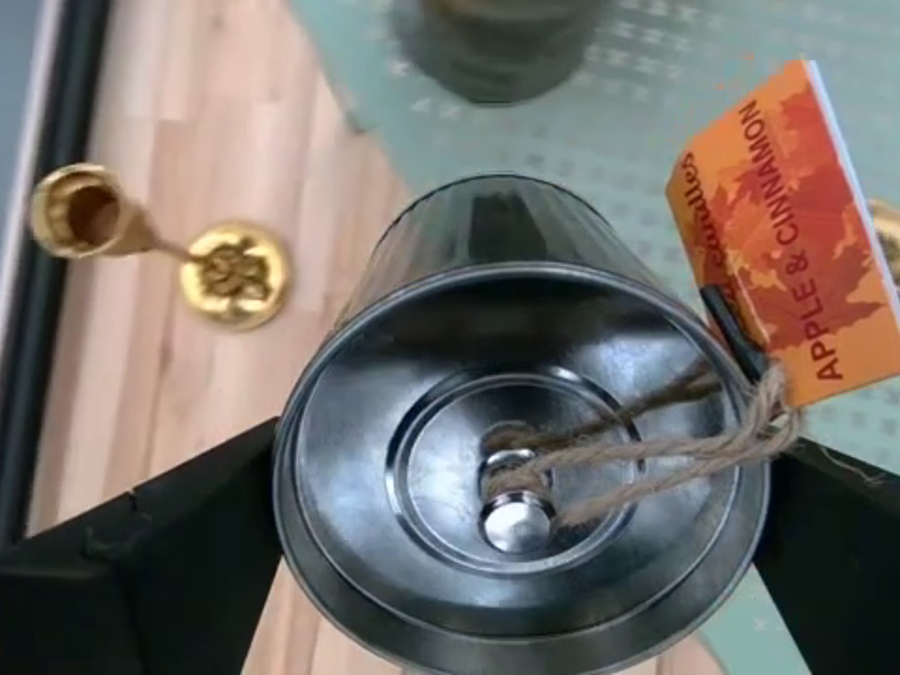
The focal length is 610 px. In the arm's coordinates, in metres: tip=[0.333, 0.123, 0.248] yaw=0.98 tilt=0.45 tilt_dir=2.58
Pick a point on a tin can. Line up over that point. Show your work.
Tin can: pixel (514, 327)
Going straight down, the gripper lands at: (514, 449)
Error right in the picture ≈ -0.002 m
Error up in the picture ≈ 0.019 m
Picture right, in the arm's axes = (cos(yaw), sin(yaw)) = (cos(0.98), sin(0.98)) = (0.557, 0.830)
Picture up, in the arm's axes = (-sin(yaw), cos(yaw)) = (-0.830, 0.557)
Move = error right · picture right + error up · picture up = -0.002 · (0.557, 0.830) + 0.019 · (-0.830, 0.557) = (-0.017, 0.009) m
New position = tip + move = (0.333, 0.123) + (-0.017, 0.009) = (0.316, 0.132) m
Distance to move = √((-0.017)² + 0.009²) = 0.019 m
Lined up before moving (within 0.02 m)? 0.019 < 0.02, so yes
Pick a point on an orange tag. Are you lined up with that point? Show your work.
Orange tag: pixel (767, 205)
Going straight down, the gripper lands at: (514, 449)
Error right in the picture ≈ 0.036 m
Error up in the picture ≈ 0.038 m
Picture right, in the arm's axes = (cos(yaw), sin(yaw)) = (cos(0.98), sin(0.98)) = (0.557, 0.830)
Picture up, in the arm's axes = (-sin(yaw), cos(yaw)) = (-0.830, 0.557)
Move = error right · picture right + error up · picture up = 0.036 · (0.557, 0.830) + 0.038 · (-0.830, 0.557) = (-0.011, 0.051) m
New position = tip + move = (0.333, 0.123) + (-0.011, 0.051) = (0.322, 0.174) m
Distance to move = √((-0.011)² + 0.051²) = 0.052 m
Lined up (within 0.02 m)? 0.052 ≥ 0.02, so no
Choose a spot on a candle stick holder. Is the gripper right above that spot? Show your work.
Candle stick holder: pixel (89, 222)
Going straight down, the gripper lands at: (514, 449)
Error right in the picture ≈ -0.147 m
Error up in the picture ≈ 0.074 m
Picture right, in the arm's axes = (cos(yaw), sin(yaw)) = (cos(0.98), sin(0.98)) = (0.557, 0.830)
Picture up, in the arm's axes = (-sin(yaw), cos(yaw)) = (-0.830, 0.557)
Move = error right · picture right + error up · picture up = -0.147 · (0.557, 0.830) + 0.074 · (-0.830, 0.557) = (-0.143, -0.081) m
New position = tip + move = (0.333, 0.123) + (-0.143, -0.081) = (0.190, 0.042) m
Distance to move = √((-0.143)² + (-0.081)²) = 0.164 m
Lined up (within 0.02 m)? 0.164 ≥ 0.02, so no
